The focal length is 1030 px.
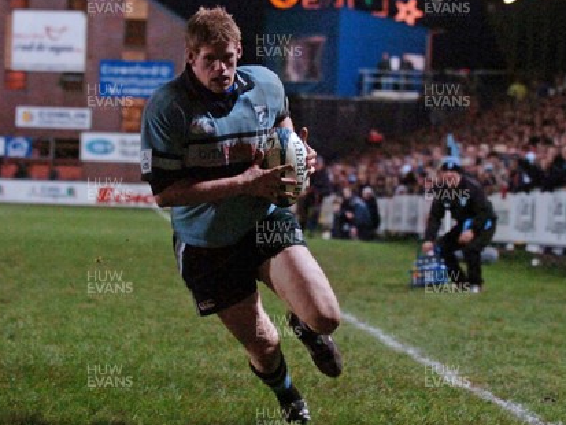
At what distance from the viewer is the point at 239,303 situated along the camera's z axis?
590 cm

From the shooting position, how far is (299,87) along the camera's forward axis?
5379 centimetres

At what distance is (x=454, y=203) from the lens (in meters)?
14.7

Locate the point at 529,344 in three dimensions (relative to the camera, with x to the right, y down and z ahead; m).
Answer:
(2.31, 1.24, 9.67)

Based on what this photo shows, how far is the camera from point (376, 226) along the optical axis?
3013 centimetres

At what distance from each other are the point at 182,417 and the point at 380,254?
16889 mm

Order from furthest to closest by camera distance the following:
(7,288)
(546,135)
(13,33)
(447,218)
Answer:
(13,33) → (546,135) → (447,218) → (7,288)

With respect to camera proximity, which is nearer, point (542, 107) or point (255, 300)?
point (255, 300)

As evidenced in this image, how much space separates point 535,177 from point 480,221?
7.60 metres

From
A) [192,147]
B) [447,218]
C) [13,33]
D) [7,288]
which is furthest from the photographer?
[13,33]

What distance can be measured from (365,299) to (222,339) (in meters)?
4.03

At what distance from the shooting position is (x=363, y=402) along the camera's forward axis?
6.71 meters

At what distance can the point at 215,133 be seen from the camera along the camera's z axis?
5.68 meters

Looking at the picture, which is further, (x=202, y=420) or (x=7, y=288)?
(x=7, y=288)

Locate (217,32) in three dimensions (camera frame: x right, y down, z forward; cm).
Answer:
(-35, -95, 544)

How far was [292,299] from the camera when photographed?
18.5ft

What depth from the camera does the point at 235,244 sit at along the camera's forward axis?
5.86m

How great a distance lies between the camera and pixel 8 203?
165 feet

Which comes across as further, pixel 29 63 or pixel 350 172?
pixel 29 63

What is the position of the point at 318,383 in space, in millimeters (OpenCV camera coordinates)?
(257, 1228, 7440)

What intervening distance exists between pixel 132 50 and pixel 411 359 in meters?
52.9

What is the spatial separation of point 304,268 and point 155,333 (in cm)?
439

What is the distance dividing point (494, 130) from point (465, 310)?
24.0 meters
